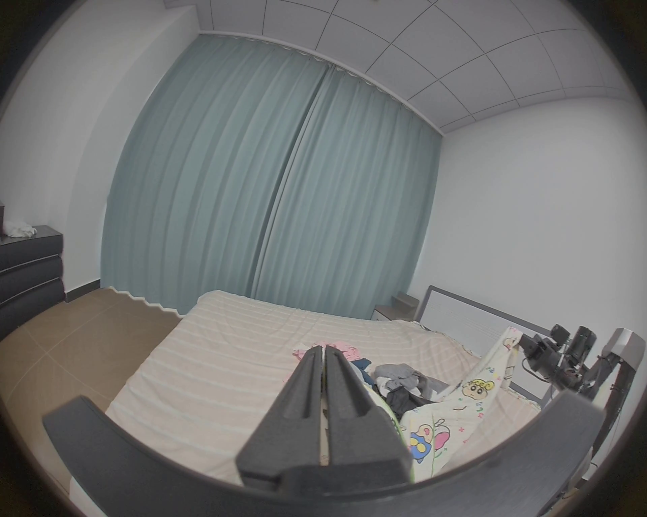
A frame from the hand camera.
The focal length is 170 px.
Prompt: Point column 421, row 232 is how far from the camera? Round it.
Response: 76 inches

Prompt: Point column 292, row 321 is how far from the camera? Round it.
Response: 43 inches

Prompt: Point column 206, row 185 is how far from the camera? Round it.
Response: 47 inches

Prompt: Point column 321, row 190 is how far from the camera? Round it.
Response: 59 inches

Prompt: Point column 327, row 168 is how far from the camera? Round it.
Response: 58 inches

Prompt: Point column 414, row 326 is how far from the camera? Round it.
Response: 59 inches

